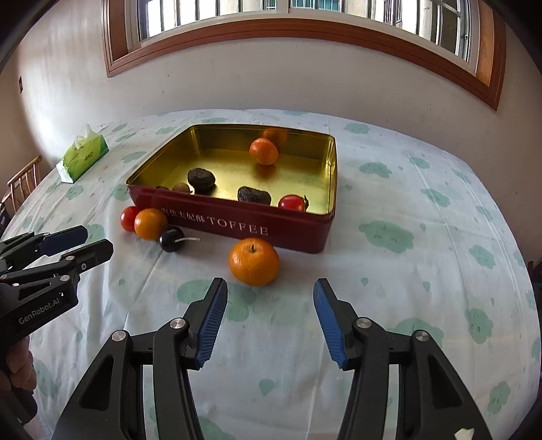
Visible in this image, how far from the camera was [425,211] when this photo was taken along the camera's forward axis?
0.243 metres

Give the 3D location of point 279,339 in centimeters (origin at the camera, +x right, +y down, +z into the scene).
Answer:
(0.7, 8.5, 14.5)

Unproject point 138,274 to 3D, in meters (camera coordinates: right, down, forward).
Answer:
(-0.135, 0.046, 0.179)

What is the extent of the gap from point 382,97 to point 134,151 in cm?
67.8

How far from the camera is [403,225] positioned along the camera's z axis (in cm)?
22.4

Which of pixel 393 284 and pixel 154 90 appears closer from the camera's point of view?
pixel 393 284

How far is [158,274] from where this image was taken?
7.09 inches

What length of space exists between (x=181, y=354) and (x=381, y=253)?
204 millimetres

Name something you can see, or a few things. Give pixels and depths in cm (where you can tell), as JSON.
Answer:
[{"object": "small tomato", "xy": [292, 202], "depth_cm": 21.2}, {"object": "worktop", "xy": [406, 270], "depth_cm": 18.2}, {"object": "small brown round fruit", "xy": [181, 187]}, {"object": "toffee tin", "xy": [236, 230], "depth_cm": 20.3}]

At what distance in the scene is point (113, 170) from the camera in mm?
319

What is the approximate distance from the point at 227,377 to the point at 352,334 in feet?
0.356

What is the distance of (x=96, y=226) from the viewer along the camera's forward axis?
221 mm

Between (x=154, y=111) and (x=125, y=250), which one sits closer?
(x=125, y=250)

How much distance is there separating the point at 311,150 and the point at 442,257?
242mm

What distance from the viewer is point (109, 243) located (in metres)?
0.137

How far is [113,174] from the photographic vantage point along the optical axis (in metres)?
0.306

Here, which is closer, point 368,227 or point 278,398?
point 278,398

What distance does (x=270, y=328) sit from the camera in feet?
0.498
